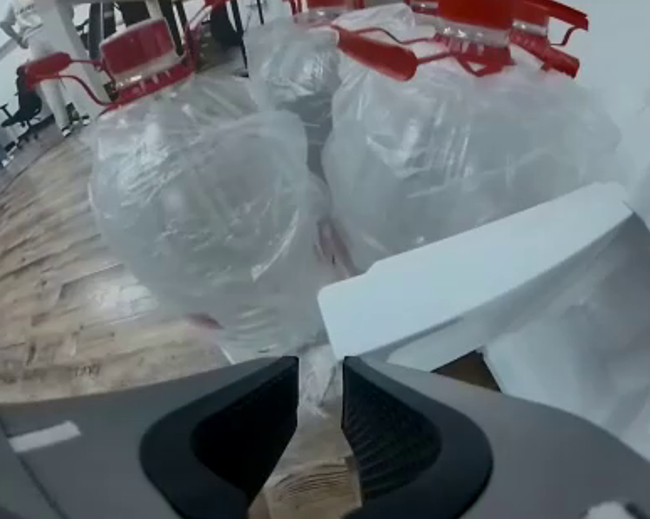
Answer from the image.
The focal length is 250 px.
Prompt: How far is the surface at x=113, y=306 from where the picture was taken in mm?
Response: 619 millimeters.

Prompt: Depth to the surface at x=398, y=125, please. In mm, please.
Response: 172 millimeters.

Prompt: At what distance from the camera does the surface at x=410, y=215 appear in mm?
Response: 202 millimeters.

Prompt: Say which is nearer to the lens: the surface at x=199, y=427 or the surface at x=388, y=125.
Response: The surface at x=199, y=427.

Prompt: Estimate depth: the surface at x=309, y=247. In mm, please.
Response: 279 millimeters.

Prompt: In this photo, does the surface at x=101, y=249 lie less than 330 millimeters from the point the shot was taken from? Return a boolean.
Response: False

